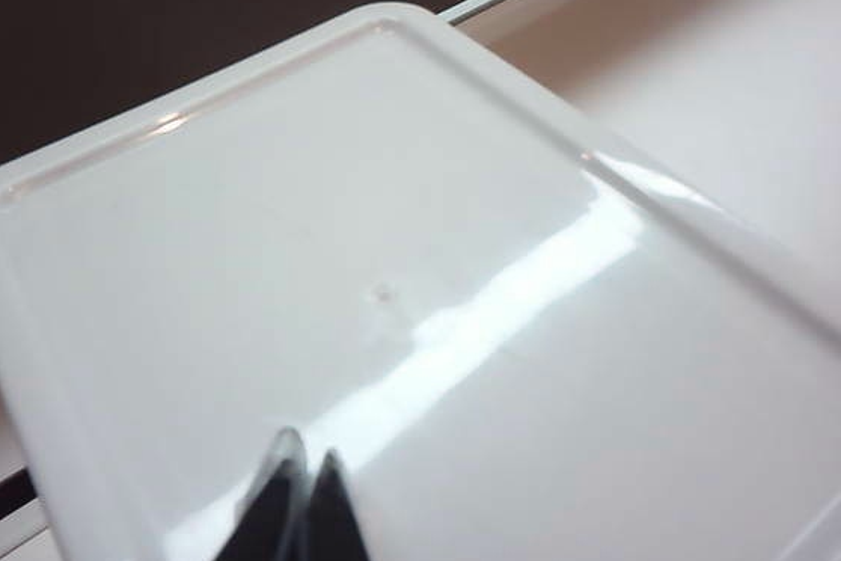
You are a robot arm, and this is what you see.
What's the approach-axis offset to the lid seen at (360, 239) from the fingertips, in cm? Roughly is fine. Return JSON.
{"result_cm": 5}
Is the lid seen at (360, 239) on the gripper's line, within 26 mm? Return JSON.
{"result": true}
